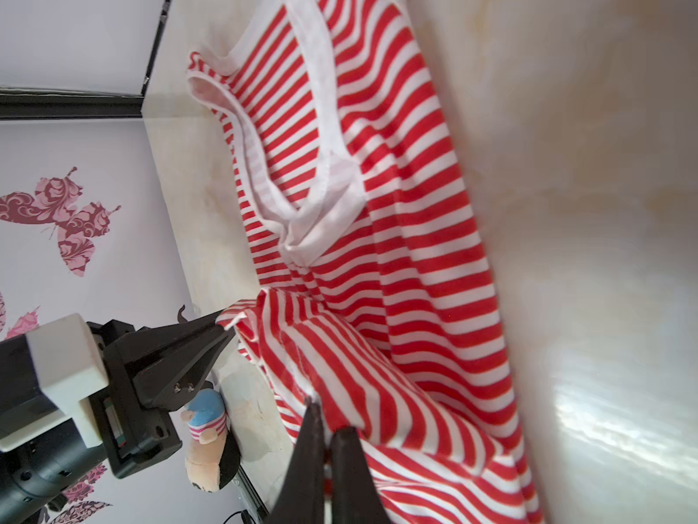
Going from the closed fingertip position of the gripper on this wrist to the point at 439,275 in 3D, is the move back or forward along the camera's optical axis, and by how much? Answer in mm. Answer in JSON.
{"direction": "forward", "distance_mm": 21}

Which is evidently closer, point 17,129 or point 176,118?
point 176,118

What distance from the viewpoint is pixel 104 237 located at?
1.787 ft

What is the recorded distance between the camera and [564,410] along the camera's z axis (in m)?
0.108

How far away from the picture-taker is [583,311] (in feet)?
0.314

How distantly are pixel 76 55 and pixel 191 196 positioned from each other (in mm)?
262

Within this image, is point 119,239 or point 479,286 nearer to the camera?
point 479,286

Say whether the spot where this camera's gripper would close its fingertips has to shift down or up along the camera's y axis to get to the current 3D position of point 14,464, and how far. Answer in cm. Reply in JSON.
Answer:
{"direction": "down", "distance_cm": 8.3}

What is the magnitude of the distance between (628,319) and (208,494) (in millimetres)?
907

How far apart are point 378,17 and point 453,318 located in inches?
4.40

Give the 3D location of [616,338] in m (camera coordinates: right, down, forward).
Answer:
(0.077, 0.021, 0.092)

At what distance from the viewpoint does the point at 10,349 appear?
5.18 inches

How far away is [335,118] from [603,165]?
0.324ft

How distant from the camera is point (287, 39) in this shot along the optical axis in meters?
0.160

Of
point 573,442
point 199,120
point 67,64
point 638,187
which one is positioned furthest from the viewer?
point 67,64

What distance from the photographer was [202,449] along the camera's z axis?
21.85 inches

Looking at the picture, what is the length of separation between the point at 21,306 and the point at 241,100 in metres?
0.590

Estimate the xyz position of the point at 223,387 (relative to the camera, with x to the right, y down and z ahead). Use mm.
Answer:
(-245, 226, 563)

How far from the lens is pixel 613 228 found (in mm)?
85

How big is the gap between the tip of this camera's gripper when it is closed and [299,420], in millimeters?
16

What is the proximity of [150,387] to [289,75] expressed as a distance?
0.218m

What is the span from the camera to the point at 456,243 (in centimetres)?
11.2

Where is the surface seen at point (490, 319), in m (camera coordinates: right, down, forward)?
(0.051, 0.019, 0.112)

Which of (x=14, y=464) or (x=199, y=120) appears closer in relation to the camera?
(x=14, y=464)

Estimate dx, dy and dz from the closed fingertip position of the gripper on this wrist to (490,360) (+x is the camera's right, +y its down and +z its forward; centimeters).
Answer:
(6.0, -1.3, 1.8)

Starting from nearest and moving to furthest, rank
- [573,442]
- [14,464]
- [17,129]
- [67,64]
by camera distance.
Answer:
[573,442], [14,464], [67,64], [17,129]

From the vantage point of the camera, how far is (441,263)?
115 millimetres
